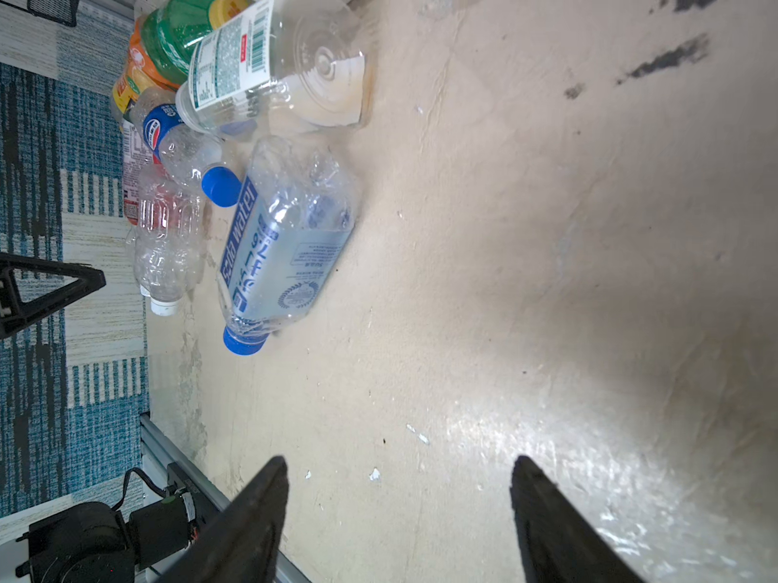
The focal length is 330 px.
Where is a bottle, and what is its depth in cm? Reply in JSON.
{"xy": [300, 195], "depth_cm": 16.8}
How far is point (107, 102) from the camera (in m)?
0.611
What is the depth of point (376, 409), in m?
0.207
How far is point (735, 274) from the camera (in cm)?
10.0
